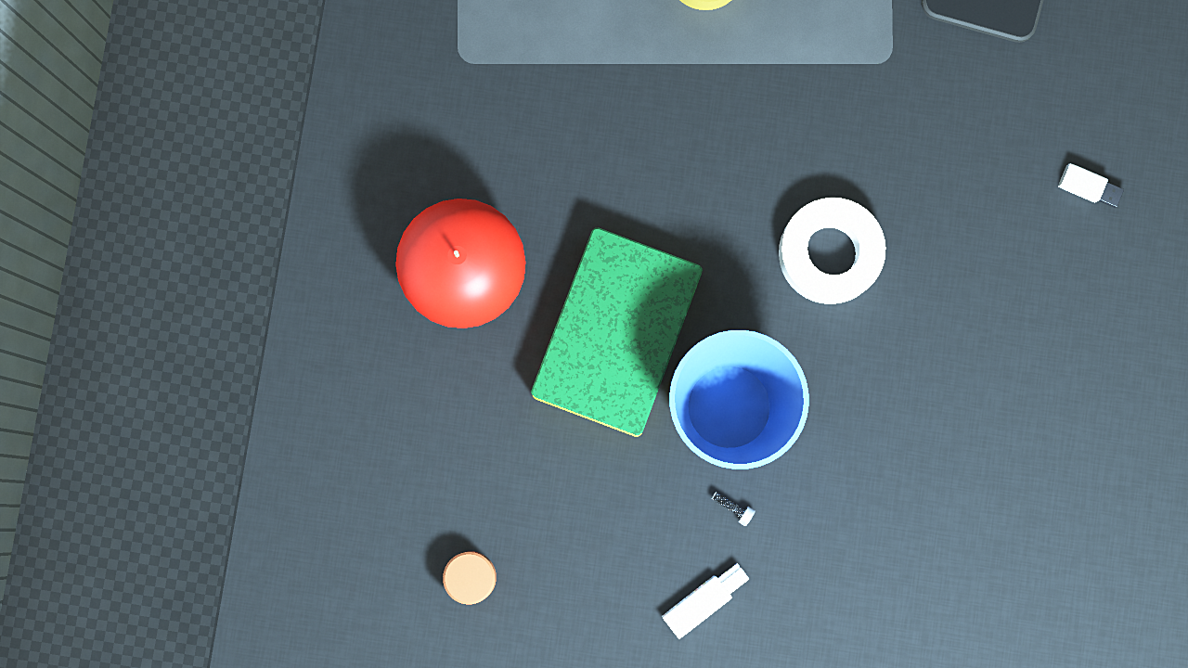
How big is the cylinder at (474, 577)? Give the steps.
True span ≈ 3.1 cm
Opposite edges: (443, 577), (496, 577)
Span in pixels = 496 − 443 = 53 px
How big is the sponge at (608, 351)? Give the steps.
True span ≈ 10.9 cm
Opposite edges: (584, 416), (648, 247)
Span in pixels = √((648 − 584)² + (416 − 247)²) = 181 px
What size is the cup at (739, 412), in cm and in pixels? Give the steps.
True span ≈ 8.0 cm
Opposite edges: (739, 330), (739, 468)
Span in pixels = 468 − 330 = 138 px
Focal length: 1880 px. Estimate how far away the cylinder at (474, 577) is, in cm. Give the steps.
Distance = focal length × true span ÷ span in pixels = 1880 × 3.1 ÷ 53 = 110.0 cm
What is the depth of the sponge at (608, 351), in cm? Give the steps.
Distance = focal length × true span ÷ span in pixels = 1880 × 10.9 ÷ 181 = 113.2 cm
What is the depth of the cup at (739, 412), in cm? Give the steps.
Distance = focal length × true span ÷ span in pixels = 1880 × 8.0 ÷ 138 = 109.0 cm
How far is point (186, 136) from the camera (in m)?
1.83
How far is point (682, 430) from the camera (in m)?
1.07
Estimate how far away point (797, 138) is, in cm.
117.0
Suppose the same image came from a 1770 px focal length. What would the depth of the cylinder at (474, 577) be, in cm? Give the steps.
Distance = focal length × true span ÷ span in pixels = 1770 × 3.1 ÷ 53 = 103.5 cm
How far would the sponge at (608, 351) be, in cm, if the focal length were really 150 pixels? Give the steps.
Distance = focal length × true span ÷ span in pixels = 150 × 10.9 ÷ 181 = 9.0 cm
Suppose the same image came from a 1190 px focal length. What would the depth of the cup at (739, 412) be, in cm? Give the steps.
Distance = focal length × true span ÷ span in pixels = 1190 × 8.0 ÷ 138 = 69.0 cm
